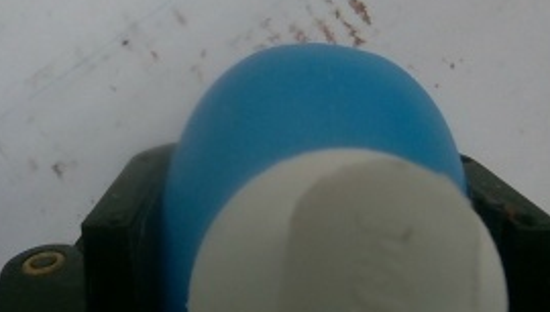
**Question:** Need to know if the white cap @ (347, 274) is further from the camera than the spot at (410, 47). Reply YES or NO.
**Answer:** NO

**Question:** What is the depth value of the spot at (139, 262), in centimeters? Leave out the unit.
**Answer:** 7.6

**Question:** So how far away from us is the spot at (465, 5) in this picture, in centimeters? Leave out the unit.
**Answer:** 23.5

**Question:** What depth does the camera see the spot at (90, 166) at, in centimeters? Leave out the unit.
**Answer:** 23.0

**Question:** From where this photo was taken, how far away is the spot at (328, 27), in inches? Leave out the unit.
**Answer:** 9.1

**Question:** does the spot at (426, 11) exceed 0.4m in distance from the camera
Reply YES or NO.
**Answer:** NO

